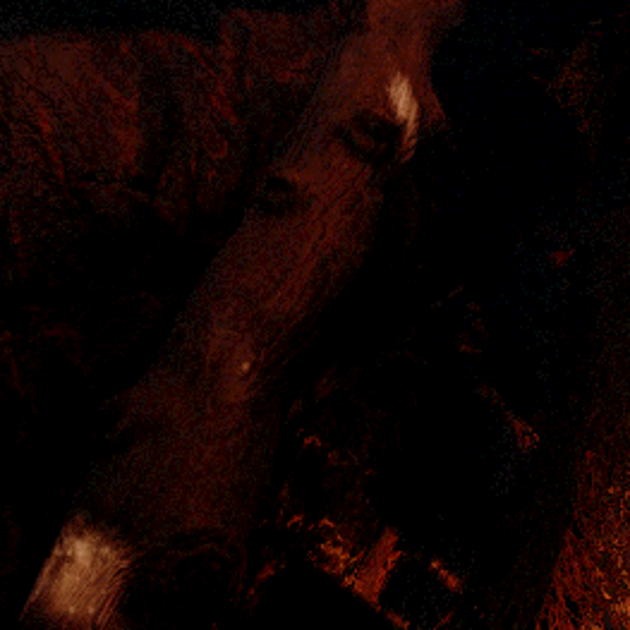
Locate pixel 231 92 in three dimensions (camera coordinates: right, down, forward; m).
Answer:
(-0.26, -0.70, 2.40)

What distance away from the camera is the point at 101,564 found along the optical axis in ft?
5.32

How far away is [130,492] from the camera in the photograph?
1.70 metres

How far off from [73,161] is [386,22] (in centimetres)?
121

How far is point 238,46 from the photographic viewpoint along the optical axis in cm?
250

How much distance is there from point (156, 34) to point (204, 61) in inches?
7.1

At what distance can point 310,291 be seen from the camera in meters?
1.96

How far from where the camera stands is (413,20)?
8.52 ft

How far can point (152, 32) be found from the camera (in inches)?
86.3

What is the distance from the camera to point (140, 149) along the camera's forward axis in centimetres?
206

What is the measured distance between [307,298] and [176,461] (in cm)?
52

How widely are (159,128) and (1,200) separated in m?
0.56

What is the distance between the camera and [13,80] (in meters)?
1.78

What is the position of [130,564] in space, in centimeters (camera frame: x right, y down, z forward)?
(-38, 51, 160)

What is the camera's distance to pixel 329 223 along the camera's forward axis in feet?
6.86

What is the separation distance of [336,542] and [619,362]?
1.53 meters

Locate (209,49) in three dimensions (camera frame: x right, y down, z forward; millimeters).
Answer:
(-324, -829, 2371)

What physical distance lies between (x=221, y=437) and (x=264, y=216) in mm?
665
